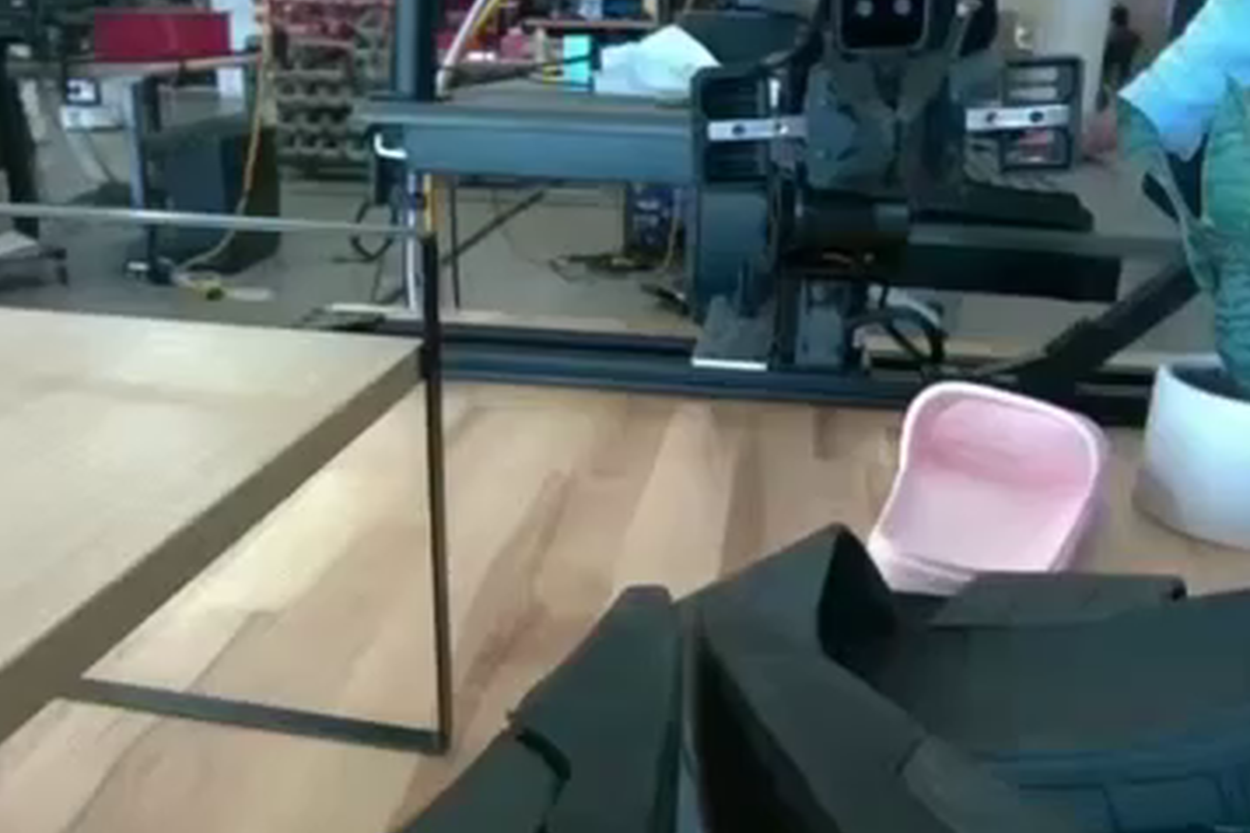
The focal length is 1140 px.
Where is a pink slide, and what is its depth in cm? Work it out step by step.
Position in the image: (1003, 460)
Opposite edges: (896, 473), (1084, 530)
Size in pixels = sqrt((1084 - 896)^2 + (530 - 473)^2) = 196 px
Real size ≈ 7.7 cm
Depth = focal length * real size / size in pixels = 1140 * 7.7 / 196 = 44.8 cm
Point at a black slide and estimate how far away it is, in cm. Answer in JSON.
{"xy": [1174, 708], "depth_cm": 26.1}
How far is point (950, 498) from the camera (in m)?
0.481
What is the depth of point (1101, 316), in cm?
71.8
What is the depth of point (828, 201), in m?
0.691
